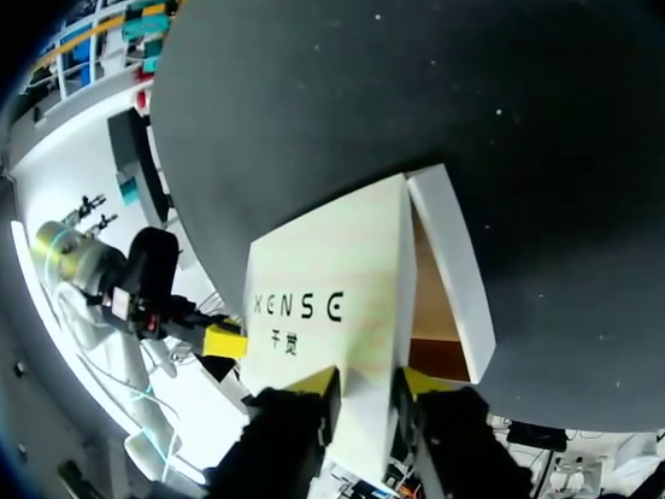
- Judging from the image, how far is the surface at (376, 144) from the spot near (324, 289)? (in inches) Return JSON.
- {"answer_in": 3.9}
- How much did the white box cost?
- The photo can't show what the white box cost.
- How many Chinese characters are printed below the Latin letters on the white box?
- Two
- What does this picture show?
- A gripper with black and yellow fingers is at a partly open white box on a dark table, with a robot arm and lab equipment in the background.
- Say whether the spot near (324, 289) sits closer to the lens than the surface at (474, 111) does. Return JSON.
- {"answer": false}
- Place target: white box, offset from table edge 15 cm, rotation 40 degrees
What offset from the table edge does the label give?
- 15 cm
